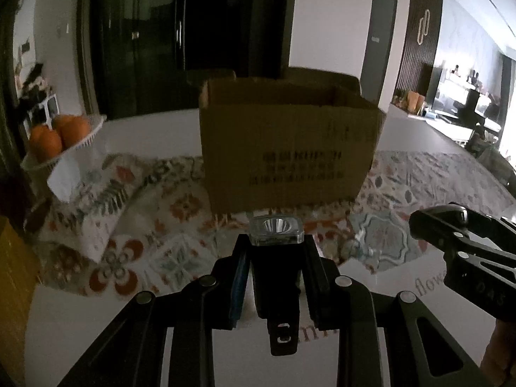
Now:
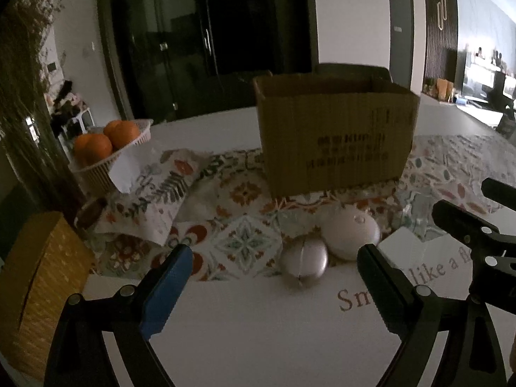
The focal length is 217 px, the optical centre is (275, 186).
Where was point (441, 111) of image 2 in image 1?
[409, 126]
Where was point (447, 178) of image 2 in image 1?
[409, 200]
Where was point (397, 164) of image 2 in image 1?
[354, 184]
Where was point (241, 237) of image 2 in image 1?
[176, 258]
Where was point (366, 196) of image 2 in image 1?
[316, 218]
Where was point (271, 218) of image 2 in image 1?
[209, 238]
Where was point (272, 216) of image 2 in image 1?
[211, 236]
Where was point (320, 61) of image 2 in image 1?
[290, 64]
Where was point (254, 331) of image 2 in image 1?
hidden
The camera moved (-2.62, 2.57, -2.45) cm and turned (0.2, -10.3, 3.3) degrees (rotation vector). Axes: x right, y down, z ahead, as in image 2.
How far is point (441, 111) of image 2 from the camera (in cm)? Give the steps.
Match in image 1: (409, 126)
Lens distortion: too large to triangulate
Depth ≈ 61.6 cm
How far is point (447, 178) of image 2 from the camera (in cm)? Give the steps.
Match in image 1: (409, 200)
Lens distortion: too large to triangulate
Depth ≈ 32.1 cm
